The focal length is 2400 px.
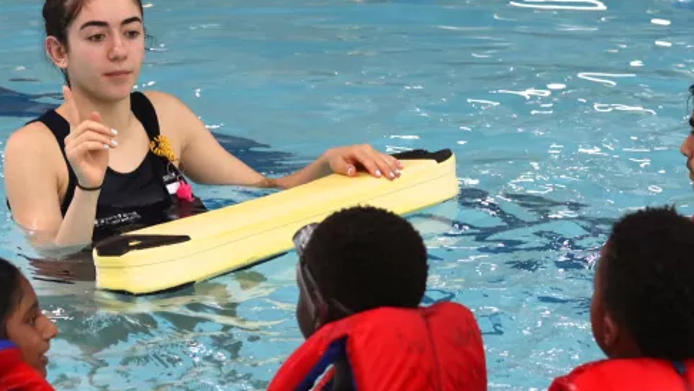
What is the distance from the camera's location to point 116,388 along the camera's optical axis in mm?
7011

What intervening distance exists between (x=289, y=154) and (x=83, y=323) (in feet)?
13.6

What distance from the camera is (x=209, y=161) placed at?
376 inches

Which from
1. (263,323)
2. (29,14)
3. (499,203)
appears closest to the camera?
(263,323)

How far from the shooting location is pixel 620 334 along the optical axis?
16.8ft

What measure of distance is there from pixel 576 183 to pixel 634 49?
437 centimetres

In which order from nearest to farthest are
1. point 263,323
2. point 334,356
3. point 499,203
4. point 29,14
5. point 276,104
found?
point 334,356, point 263,323, point 499,203, point 276,104, point 29,14

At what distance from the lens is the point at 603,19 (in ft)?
53.4

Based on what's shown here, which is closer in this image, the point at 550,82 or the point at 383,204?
the point at 383,204

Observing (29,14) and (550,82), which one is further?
(29,14)

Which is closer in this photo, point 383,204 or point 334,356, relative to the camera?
point 334,356

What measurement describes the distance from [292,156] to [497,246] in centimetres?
273

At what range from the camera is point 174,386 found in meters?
6.98

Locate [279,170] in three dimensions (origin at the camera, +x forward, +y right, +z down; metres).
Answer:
(11.55, -0.33, -0.12)

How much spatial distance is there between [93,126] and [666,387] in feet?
9.65

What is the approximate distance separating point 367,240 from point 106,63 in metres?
3.31

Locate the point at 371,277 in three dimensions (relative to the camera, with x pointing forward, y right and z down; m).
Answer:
(5.26, 0.05, 0.18)

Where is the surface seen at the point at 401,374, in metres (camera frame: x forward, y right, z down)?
(5.16, 0.12, 0.39)

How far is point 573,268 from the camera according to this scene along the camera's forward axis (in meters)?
8.73

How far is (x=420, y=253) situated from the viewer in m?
5.27

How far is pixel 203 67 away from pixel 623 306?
9473mm

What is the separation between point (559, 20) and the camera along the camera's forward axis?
16224mm

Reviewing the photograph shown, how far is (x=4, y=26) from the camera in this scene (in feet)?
52.3
